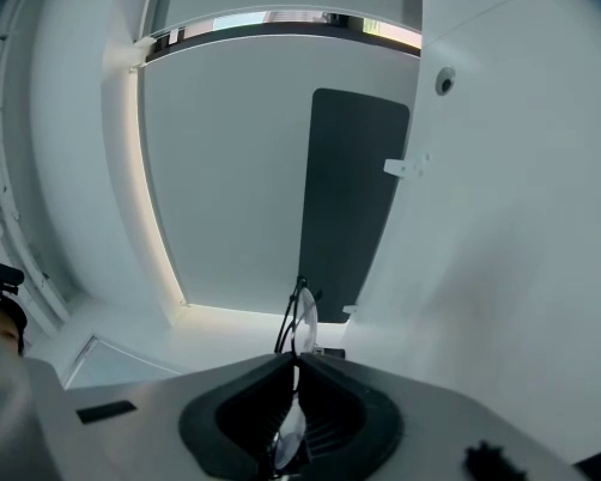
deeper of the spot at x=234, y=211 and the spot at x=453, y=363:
The spot at x=234, y=211.
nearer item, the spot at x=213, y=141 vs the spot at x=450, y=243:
The spot at x=450, y=243.
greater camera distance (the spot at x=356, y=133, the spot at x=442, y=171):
The spot at x=356, y=133.
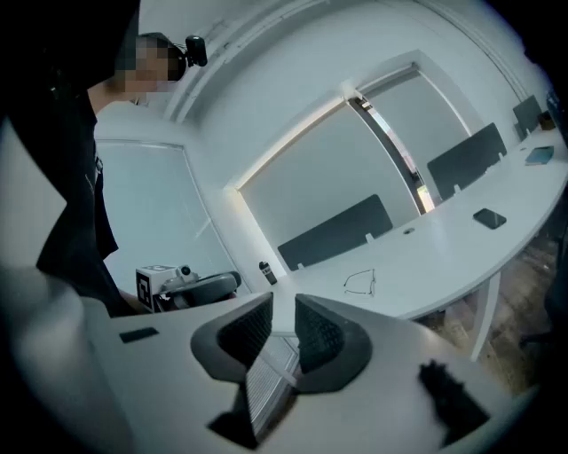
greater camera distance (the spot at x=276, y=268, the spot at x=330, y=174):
The spot at x=276, y=268.
